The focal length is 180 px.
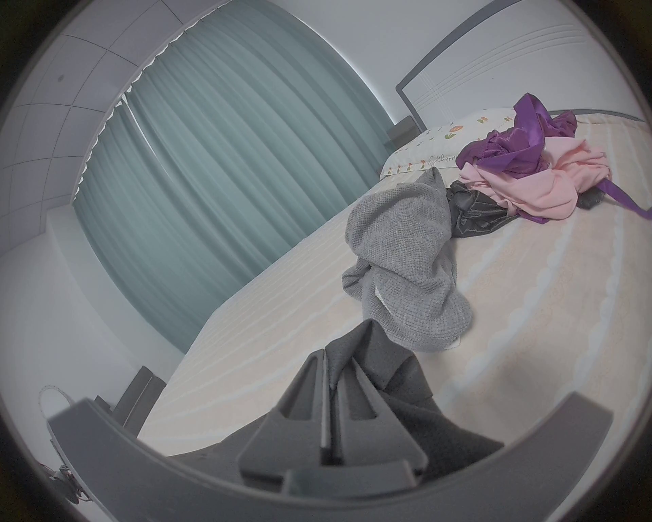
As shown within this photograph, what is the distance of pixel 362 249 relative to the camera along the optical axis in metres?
0.209

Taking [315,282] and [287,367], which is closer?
[287,367]

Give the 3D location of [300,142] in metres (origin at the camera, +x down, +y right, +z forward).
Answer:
(-0.866, -0.184, 1.132)

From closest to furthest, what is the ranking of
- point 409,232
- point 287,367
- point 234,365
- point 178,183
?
point 409,232, point 287,367, point 234,365, point 178,183

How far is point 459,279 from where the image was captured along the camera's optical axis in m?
0.180

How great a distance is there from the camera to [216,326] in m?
0.764

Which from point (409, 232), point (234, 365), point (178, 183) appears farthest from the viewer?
point (178, 183)

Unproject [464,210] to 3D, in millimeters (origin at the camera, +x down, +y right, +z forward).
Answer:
(-77, 213, 221)

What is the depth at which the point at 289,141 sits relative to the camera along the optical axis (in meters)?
1.119

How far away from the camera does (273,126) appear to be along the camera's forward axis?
1065mm

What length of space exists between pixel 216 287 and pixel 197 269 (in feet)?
0.781

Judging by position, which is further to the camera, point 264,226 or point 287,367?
point 264,226

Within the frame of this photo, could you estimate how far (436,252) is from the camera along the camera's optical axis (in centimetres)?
16.1

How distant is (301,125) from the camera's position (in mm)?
1087

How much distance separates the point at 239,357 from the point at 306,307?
21.2 cm

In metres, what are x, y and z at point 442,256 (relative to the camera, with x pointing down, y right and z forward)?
(-0.006, 0.140, 0.187)

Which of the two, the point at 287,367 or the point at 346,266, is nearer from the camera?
the point at 287,367

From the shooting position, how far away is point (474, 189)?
0.688ft

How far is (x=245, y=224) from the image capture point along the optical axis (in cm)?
129.6

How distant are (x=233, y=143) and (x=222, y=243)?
788 mm

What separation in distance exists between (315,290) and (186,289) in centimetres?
170.9

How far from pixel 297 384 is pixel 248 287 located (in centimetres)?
105.8

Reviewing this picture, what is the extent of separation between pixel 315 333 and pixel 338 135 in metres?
1.387
